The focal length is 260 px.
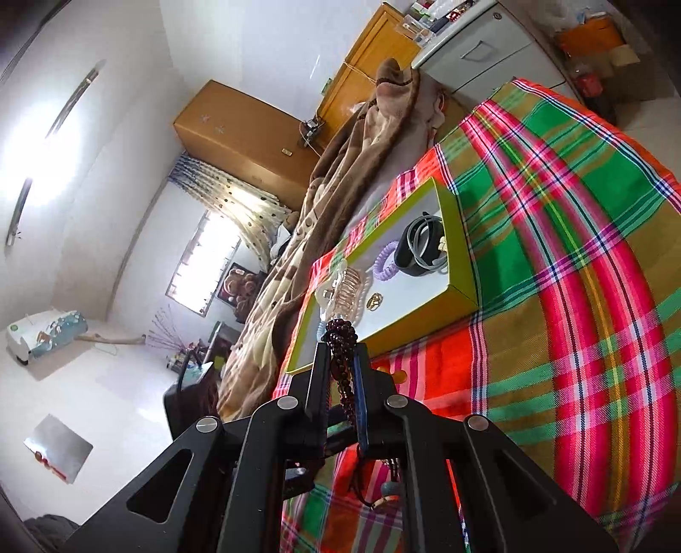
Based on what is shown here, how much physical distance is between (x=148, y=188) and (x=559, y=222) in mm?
3185

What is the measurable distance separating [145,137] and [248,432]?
2.830 meters

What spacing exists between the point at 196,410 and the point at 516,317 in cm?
21.3

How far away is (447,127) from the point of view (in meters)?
0.685

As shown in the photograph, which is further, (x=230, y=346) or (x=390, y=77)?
(x=230, y=346)

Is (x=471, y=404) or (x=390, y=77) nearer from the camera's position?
(x=471, y=404)

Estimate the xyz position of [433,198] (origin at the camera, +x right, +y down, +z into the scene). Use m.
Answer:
(0.101, -0.094, 0.258)

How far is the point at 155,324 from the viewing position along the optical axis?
2.456 meters

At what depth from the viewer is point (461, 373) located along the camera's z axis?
0.150m

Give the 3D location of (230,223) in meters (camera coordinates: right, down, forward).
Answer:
(-1.197, -0.689, 2.682)

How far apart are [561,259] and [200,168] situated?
10.179 ft

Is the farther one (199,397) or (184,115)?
(184,115)

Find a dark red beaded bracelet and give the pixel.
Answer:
(343, 353)

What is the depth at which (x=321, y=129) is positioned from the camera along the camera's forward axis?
182.5 centimetres

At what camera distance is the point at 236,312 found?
2.463 metres

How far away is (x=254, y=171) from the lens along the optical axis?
212.1 centimetres

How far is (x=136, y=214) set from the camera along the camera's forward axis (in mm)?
2159

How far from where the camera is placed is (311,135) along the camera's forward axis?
1.829 metres
